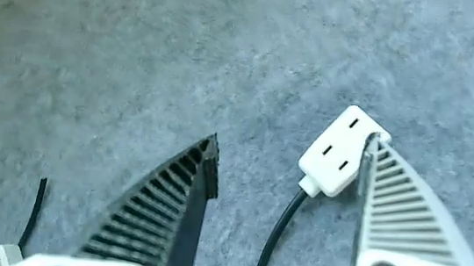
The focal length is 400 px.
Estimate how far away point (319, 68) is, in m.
0.25
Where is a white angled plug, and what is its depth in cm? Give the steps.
Position in the image: (329, 163)
Edges: (304, 190), (372, 119)
Size in pixels = sqrt((372 - 304)**2 + (190 - 119)**2) = 98 px
Real size ~ 5.5 cm
Distance = focal length * real size / size in pixels = 400 * 5.5 / 98 = 22.4 cm
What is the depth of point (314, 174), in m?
0.22
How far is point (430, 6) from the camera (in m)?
0.25
